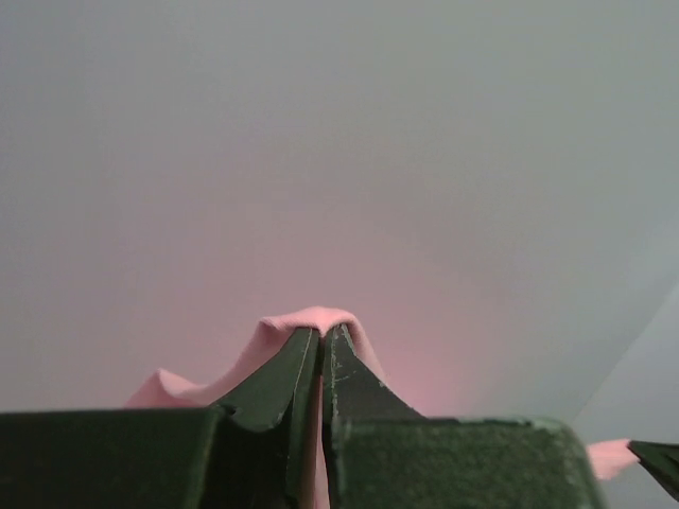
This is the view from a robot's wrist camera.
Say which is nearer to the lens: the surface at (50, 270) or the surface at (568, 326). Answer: the surface at (50, 270)
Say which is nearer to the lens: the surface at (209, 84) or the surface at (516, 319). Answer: the surface at (209, 84)
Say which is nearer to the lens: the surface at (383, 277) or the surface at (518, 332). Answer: the surface at (383, 277)
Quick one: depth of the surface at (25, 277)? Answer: 325mm
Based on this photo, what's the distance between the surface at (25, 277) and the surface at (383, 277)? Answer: 340mm
